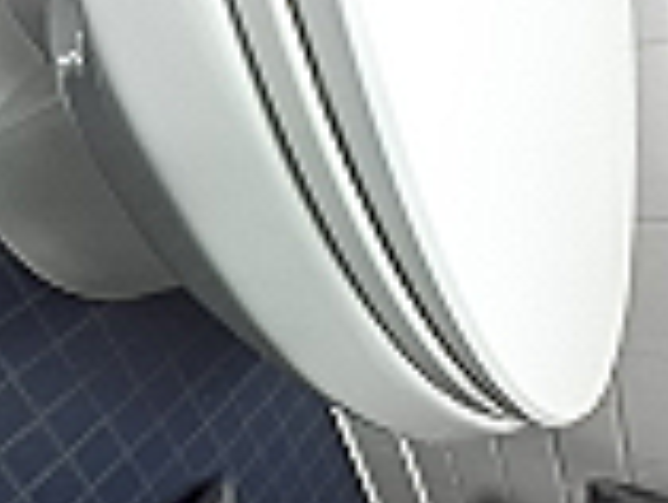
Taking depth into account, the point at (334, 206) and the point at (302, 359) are 91 mm apart.
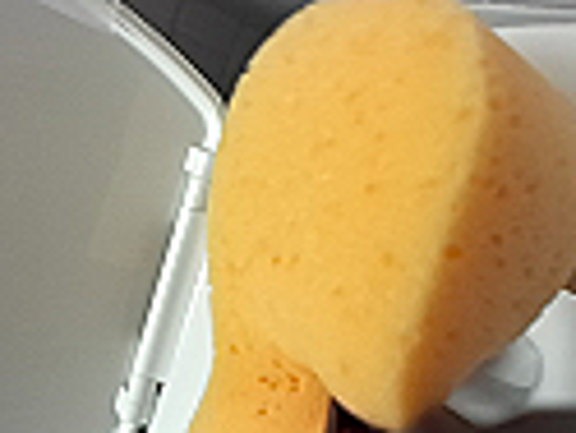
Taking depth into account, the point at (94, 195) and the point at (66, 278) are 58 mm apart.
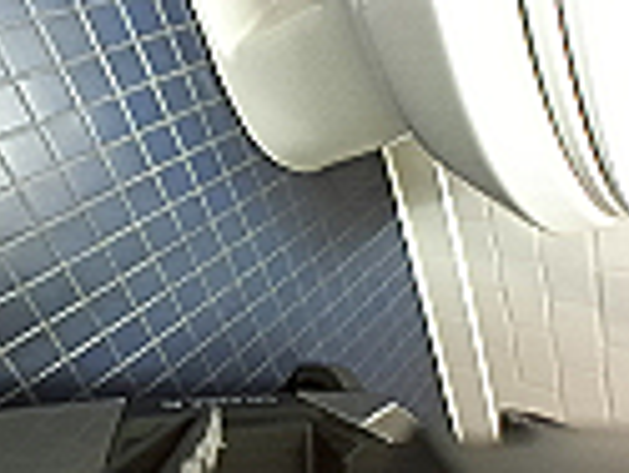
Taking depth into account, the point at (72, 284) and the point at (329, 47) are 426 mm apart.
